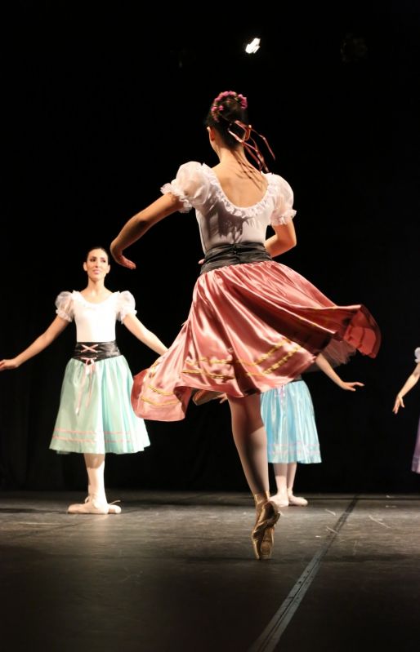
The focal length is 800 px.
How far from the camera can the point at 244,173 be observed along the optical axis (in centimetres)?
260

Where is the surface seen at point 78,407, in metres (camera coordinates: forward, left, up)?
(4.27, 0.70, -0.44)

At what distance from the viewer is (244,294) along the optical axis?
7.72ft

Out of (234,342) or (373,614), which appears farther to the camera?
(234,342)

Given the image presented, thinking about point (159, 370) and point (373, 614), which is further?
point (159, 370)

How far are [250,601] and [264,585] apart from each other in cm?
18

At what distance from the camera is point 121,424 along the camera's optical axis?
14.0 ft

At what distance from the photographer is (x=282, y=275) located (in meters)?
2.47

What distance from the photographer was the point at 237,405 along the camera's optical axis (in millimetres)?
2322

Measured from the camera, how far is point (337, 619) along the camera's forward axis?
1.51 meters

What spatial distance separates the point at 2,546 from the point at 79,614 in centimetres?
116

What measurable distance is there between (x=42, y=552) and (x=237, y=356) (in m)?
0.88

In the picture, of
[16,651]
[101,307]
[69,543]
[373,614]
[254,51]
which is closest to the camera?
[16,651]

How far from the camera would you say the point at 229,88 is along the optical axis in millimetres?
5793

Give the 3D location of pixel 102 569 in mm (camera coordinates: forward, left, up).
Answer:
(2107, 282, -642)

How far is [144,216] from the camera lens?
2.43 meters

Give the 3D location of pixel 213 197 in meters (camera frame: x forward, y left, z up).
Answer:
(2.48, -0.01, 0.40)

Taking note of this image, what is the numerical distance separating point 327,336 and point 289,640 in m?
1.05

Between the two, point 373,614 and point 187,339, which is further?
point 187,339

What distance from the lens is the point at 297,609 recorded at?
1595mm

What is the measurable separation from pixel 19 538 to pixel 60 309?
1.77 m

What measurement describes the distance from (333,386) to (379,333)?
360 cm

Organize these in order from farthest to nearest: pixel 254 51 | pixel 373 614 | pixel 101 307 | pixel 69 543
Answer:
pixel 254 51 > pixel 101 307 > pixel 69 543 > pixel 373 614
